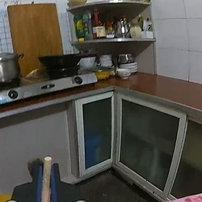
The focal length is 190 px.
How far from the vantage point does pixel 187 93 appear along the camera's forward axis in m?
1.071

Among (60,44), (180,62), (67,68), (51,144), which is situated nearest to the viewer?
(51,144)

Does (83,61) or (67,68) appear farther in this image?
(83,61)

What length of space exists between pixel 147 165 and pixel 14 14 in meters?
1.477

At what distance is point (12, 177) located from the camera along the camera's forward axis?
100.6 centimetres

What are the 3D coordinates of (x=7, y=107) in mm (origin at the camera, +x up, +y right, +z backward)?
(-27, -494, -908)

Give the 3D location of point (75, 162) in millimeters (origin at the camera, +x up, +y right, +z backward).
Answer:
(-432, -164, -1262)

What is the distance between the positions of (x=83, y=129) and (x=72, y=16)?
1.042 metres

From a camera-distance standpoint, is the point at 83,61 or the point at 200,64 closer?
the point at 200,64

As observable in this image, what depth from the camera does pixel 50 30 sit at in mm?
1481

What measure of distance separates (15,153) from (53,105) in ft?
1.217

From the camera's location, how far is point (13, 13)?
4.138 feet

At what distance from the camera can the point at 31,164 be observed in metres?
1.079

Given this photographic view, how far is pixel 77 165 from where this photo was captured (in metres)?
1.259

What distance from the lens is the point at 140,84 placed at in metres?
1.296

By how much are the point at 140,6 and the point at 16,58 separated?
114.9cm

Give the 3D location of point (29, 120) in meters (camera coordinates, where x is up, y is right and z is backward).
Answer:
(-0.111, -0.403, -1.009)

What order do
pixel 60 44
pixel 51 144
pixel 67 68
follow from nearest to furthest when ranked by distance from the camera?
pixel 51 144 → pixel 67 68 → pixel 60 44

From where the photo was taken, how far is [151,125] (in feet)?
3.619

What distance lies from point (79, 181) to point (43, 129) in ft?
1.673

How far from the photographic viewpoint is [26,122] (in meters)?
1.000

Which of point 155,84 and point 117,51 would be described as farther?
point 117,51

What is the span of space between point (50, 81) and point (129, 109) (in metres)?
0.533
